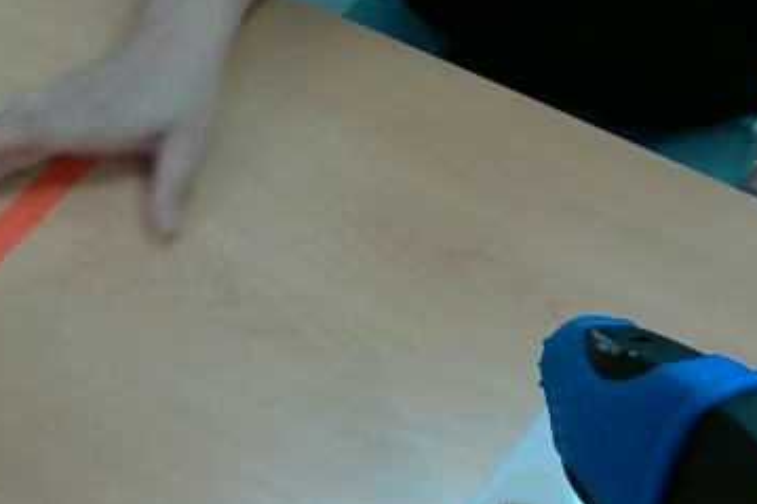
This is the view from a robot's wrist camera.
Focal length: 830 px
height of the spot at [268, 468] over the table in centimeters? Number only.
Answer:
0.0
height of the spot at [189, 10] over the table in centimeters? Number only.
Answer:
6.1
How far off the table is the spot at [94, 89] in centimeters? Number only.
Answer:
3.8
